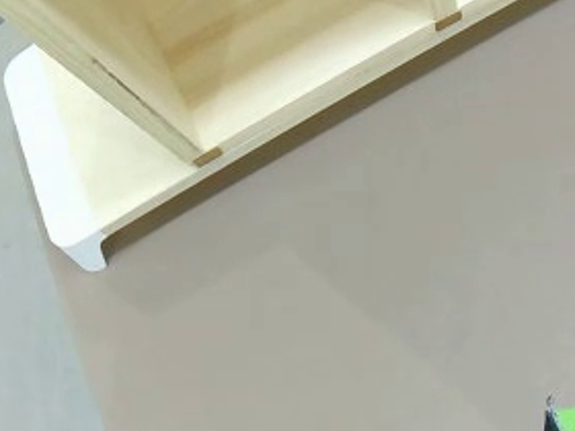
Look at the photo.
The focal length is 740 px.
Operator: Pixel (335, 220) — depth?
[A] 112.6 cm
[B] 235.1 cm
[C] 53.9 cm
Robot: C
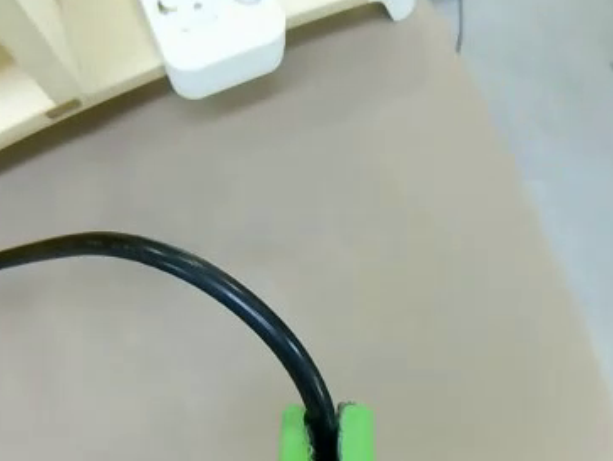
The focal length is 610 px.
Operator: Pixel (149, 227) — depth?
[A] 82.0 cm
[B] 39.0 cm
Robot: B
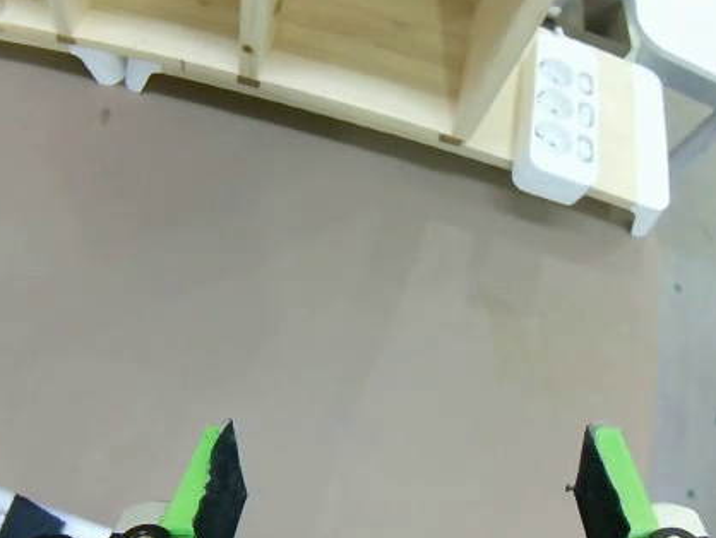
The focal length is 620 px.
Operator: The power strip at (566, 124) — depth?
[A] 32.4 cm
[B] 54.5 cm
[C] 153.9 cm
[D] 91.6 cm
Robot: B
